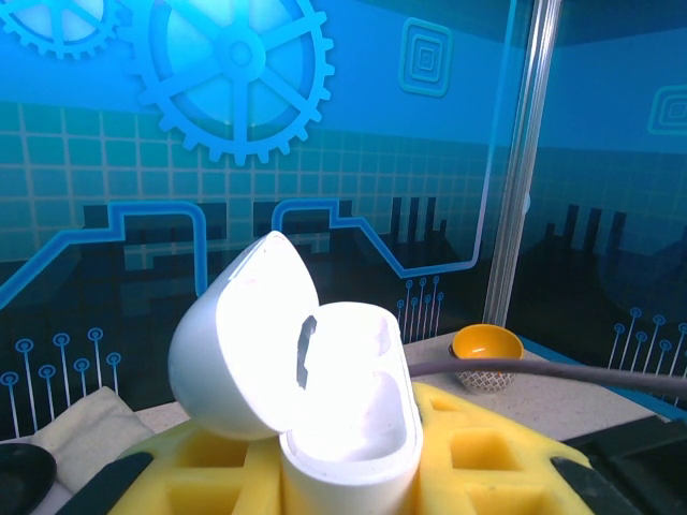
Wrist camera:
Point [666, 485] appears at a camera distance of 11.2 centimetres.
Depth comparison of point [588, 137] and point [264, 137]: the farther is point [588, 137].
Between point [436, 192] and point [217, 105], the one closer to the camera is point [217, 105].
The depth of point [541, 211] is 87.2 centimetres.
The distance of point [436, 192] from point [666, 485] is about 72.1 centimetres.
The segment joining point [264, 137] and point [588, 137] has a length of 60.6 centimetres.
The depth of point [157, 172] is 53.3 centimetres.
